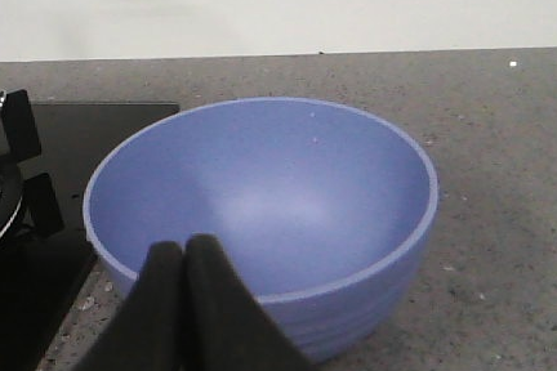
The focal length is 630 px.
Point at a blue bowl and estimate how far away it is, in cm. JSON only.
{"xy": [315, 192], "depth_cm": 34.1}
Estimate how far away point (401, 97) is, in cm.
47.7
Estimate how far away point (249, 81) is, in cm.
53.8
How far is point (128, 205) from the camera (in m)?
0.309
